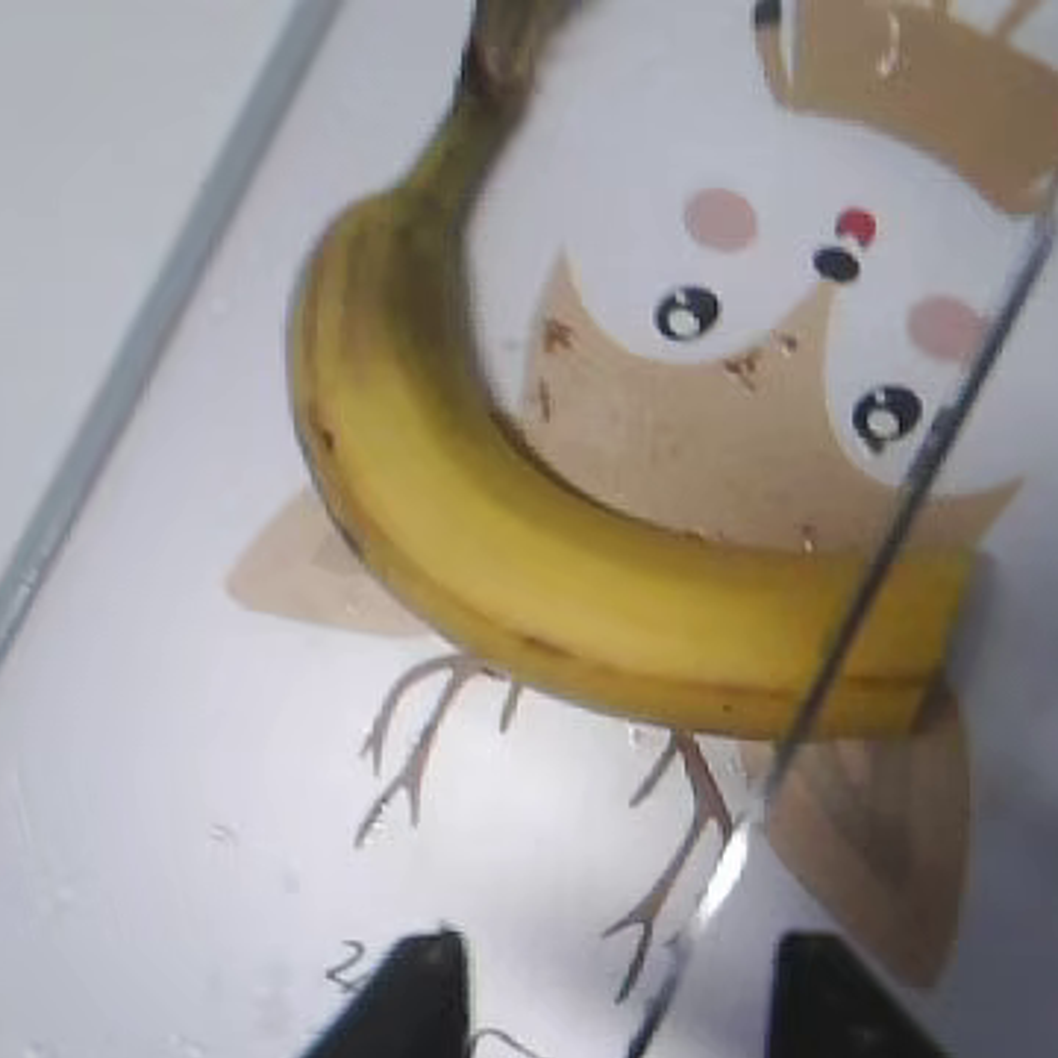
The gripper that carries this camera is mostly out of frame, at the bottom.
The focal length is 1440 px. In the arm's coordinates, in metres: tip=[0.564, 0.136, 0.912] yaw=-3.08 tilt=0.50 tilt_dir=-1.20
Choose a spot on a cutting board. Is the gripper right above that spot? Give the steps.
Cutting board: pixel (86, 886)
Spot straight below the gripper: (730, 940)
Gap right in the image ≈ -0.117 m
Gap up in the image ≈ 0.008 m
Image right, in the arm's axes = (cos(yaw), sin(yaw)) = (cos(-3.08), sin(-3.08)) = (-0.998, -0.062)
Image up, in the arm's axes = (-sin(yaw), cos(yaw)) = (0.062, -0.998)
Move = gap right · image right + gap up · image up = -0.117 · (-0.998, -0.062) + 0.008 · (0.062, -0.998) = (0.117, -0.001) m
Target = tip + move = (0.564, 0.136) + (0.117, -0.001) = (0.681, 0.135) m
Length of the move = √(0.117² + (-0.001)²) = 0.117 m
Lined up (within 0.02 m)? 0.117 ≥ 0.02, so no
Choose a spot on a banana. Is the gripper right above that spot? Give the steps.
Banana: pixel (527, 501)
Spot straight below the gripper: (730, 940)
Gap right in the image ≈ -0.030 m
Gap up in the image ≈ 0.071 m
Image right, in the arm's axes = (cos(yaw), sin(yaw)) = (cos(-3.08), sin(-3.08)) = (-0.998, -0.062)
Image up, in the arm's axes = (-sin(yaw), cos(yaw)) = (0.062, -0.998)
Move = gap right · image right + gap up · image up = -0.030 · (-0.998, -0.062) + 0.071 · (0.062, -0.998) = (0.034, -0.069) m
Target = tip + move = (0.564, 0.136) + (0.034, -0.069) = (0.598, 0.067) m
Length of the move = √(0.034² + (-0.069)²) = 0.077 m
Lined up (within 0.02 m)? 0.077 ≥ 0.02, so no
